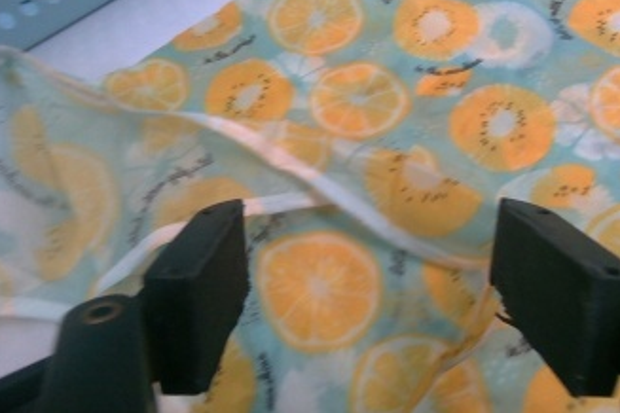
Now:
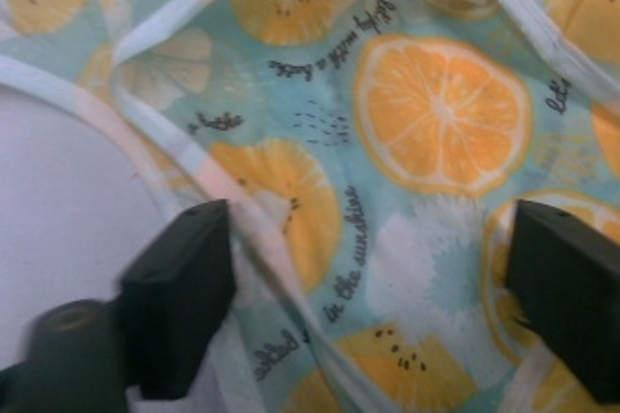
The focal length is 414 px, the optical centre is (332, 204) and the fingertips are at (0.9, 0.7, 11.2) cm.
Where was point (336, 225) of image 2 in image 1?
[251, 385]
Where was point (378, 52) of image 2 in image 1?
[267, 257]
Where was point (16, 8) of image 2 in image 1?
[41, 264]
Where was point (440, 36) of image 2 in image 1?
[318, 229]
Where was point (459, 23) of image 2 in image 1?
[328, 219]
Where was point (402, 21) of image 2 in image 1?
[289, 224]
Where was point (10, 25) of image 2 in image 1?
[38, 277]
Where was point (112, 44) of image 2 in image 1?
[98, 279]
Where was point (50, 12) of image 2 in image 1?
[62, 262]
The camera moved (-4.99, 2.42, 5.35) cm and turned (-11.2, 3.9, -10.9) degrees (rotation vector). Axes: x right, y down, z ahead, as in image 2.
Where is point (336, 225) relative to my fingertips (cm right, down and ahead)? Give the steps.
Same point in image 1: (251, 385)
Lens distortion: small
With the camera's turn undone = (251, 385) rotated by (11.2, -3.9, 10.9) degrees = (203, 278)
Disparity in x = 203 - 336 = -133 px
Pixels from centre = 203 - 332 = -129 px
Depth = (focal length * move right - pixels from centre * move ahead) / disparity = (414 * (-4.99) - (-129) * 5.35) / (-133) = (-2065.86 - (-690.15)) / (-133) = -1375.71 / (-133) = 10.3 cm
Right of the camera = (x - centre x) * depth / focal length = (336 - 332) * 10.3 / 414 = 0.1 cm
Down from the camera = (y - centre y) * depth / focal length = (225 - 204) * 10.3 / 414 = 0.5 cm
From the fingertips = (right, down, depth) - fingertips = (0.1, 0.5, 10.3) - (0.9, 0.7, 11.2) = (-0.8, -0.2, -0.9) cm
Between the fingers? yes
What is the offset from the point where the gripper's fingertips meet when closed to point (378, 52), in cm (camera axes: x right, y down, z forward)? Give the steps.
Same point in image 1: (267, 257)
Lens distortion: small
With the camera's turn undone = (267, 257) rotated by (11.2, -3.9, 10.9) degrees = (237, 160)
Disparity in x = 237 - 378 = -141 px
Pixels from centre = 237 - 332 = -95 px
Depth = (focal length * move right - pixels from centre * move ahead) / disparity = (414 * (-4.99) - (-95) * 5.35) / (-141) = (-2065.86 - (-508.25)) / (-141) = -1557.61 / (-141) = 11.0 cm
Right of the camera = (x - centre x) * depth / focal length = (378 - 332) * 11.0 / 414 = 1.2 cm
Down from the camera = (y - centre y) * depth / focal length = (52 - 204) * 11.0 / 414 = -4.0 cm
From the fingertips = (right, down, depth) - fingertips = (1.2, -4.0, 11.0) - (0.9, 0.7, 11.2) = (0.3, -4.7, -0.2) cm
Between the fingers? no
